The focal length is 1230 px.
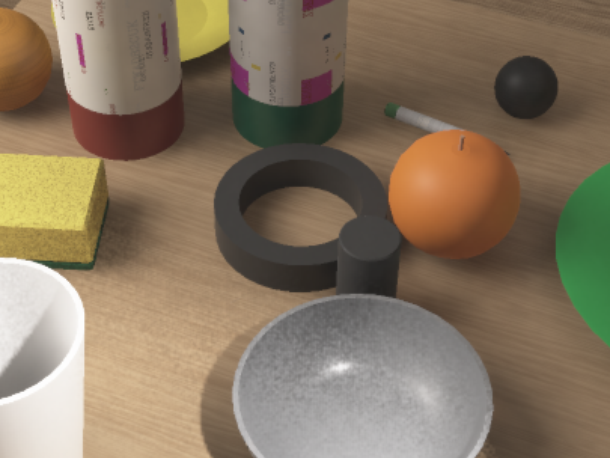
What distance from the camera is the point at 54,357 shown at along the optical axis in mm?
634

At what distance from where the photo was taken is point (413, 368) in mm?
682

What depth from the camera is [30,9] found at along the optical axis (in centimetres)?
93.0

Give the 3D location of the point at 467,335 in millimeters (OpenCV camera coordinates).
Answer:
(95, 62, 717)

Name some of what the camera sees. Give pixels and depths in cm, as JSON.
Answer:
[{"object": "cylinder", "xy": [368, 256], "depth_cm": 67.2}, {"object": "bowl", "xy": [362, 403], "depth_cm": 67.7}]

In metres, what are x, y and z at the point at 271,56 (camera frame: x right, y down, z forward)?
(-0.021, -0.107, 0.767)

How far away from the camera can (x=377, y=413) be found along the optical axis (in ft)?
2.205

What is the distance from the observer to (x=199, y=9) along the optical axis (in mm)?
926

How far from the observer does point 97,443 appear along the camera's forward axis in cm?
66.1

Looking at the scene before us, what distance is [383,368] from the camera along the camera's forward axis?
0.687m

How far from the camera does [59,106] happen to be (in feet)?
2.799
